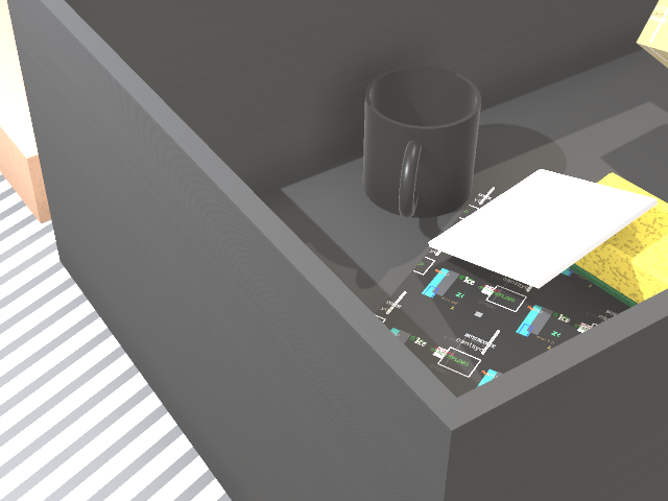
Query: Give the 3D distance separating the mug @ <420, 146> and the tile @ <542, 225>.
[A] 10.6 cm
[B] 19.3 cm
Result: A
Query: Give the 3D distance separating the point at <481, 243> and the point at <146, 304>.
[A] 33.2 cm
[B] 8.4 cm
[C] 13.3 cm
[D] 21.0 cm
Result: D
Query: Give the 3D distance separating the point at <358, 316> and the point at <432, 64>.
[A] 118.9 cm
[B] 47.3 cm
[C] 75.0 cm
Result: B
Query: Give the 3D distance separating the point at <15, 183> and the point at <473, 289>.
[A] 168.3 cm
[B] 98.6 cm
[C] 33.9 cm
[D] 57.8 cm
Result: C
Query: What is the depth value of the point at <473, 289>?
[A] 8.5 cm
[B] 17.2 cm
[C] 69.4 cm
[D] 34.5 cm
Result: C
